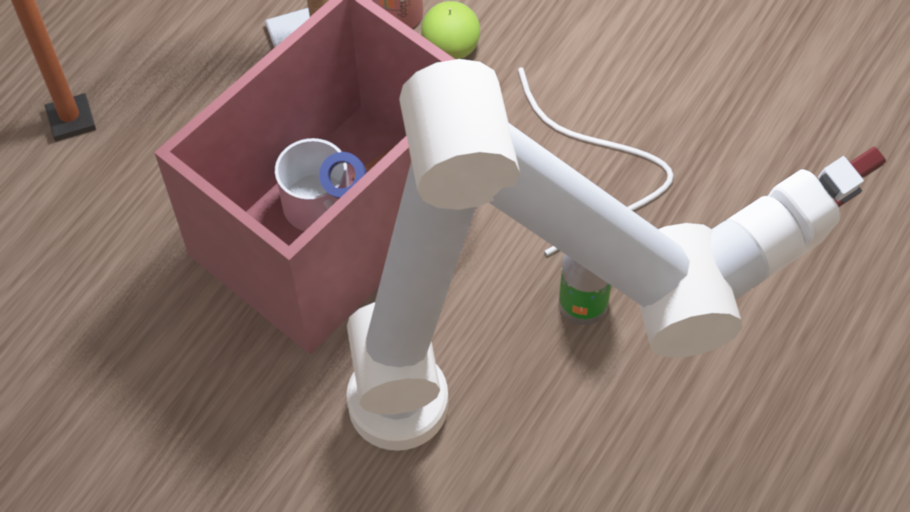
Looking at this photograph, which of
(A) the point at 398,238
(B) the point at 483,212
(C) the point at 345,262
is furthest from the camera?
(B) the point at 483,212

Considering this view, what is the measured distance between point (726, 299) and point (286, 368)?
59.0 centimetres

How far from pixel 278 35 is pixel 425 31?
19.3 cm

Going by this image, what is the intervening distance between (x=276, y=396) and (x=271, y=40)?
19.55 inches

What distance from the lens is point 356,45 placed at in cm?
180.9

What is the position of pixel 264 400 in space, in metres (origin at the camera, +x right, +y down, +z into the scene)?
(-0.214, 0.163, 1.729)

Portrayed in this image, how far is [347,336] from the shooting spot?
1768 millimetres

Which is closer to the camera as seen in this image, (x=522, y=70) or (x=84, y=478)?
(x=84, y=478)

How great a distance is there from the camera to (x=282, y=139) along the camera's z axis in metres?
1.813

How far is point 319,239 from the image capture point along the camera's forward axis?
159.3cm

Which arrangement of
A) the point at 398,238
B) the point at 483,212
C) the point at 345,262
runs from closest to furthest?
the point at 398,238
the point at 345,262
the point at 483,212

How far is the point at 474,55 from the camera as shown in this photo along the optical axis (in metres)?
1.962

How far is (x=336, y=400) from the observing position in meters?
1.728

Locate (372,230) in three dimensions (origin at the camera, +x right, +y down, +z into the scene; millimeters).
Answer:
(-91, -28, 1686)

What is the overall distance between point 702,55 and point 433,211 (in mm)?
750

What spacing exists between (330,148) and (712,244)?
579 millimetres

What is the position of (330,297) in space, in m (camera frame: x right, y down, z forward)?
(-0.138, 0.046, 1.707)

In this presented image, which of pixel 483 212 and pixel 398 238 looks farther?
pixel 483 212

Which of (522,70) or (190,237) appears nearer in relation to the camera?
(190,237)

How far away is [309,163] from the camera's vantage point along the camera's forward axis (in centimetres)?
184.6

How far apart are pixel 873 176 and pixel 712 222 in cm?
20.9

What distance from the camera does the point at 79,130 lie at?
74.82 inches

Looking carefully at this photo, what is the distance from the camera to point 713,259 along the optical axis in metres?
1.375
